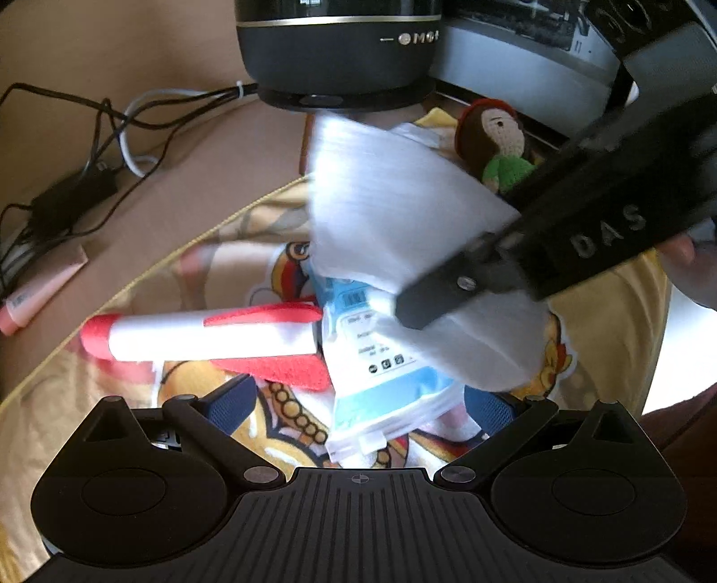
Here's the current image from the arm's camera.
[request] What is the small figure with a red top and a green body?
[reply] It is a small crocheted-looking doll.
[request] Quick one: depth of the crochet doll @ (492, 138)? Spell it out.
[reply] Twenty-five centimetres.
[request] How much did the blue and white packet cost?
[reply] Can't tell from the photo.
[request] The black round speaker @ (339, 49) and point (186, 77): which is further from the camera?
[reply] Point (186, 77).
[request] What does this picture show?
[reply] A black gripper is over a table covered with a patterned golden cloth, with a white cloth, a blue and white packet, a red and white rocket-shaped object, a small doll and a black round device in view.
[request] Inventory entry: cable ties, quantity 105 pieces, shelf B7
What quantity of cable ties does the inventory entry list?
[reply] The entry lists 105 pieces.
